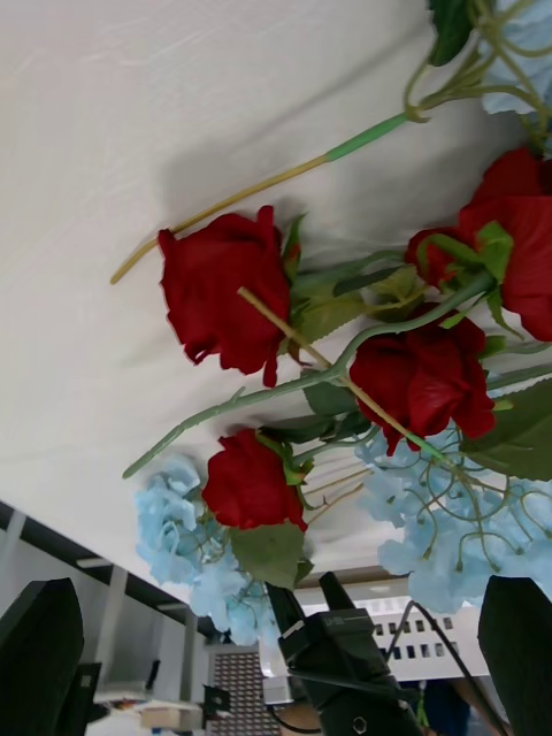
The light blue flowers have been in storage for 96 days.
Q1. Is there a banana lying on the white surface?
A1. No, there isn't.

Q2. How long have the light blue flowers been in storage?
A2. They have been in storage for 96 days.

Q3. What is the depth value of the rose located at (222, 292)?
A3. 20.0 cm

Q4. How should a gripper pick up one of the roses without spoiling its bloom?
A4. Grip it gently by the stem and avoid squeezing the petals.

Q5. Please tell me the depth of the spot at (144, 194) as seen from the camera.
A5. 22.0 cm

Q6. depth from camera for the spot at (297, 508)
A6. 33.7 cm

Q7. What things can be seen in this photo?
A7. Red roses, light blue flowers, green stems and leaves, a white surface, and black gripper parts are in view.

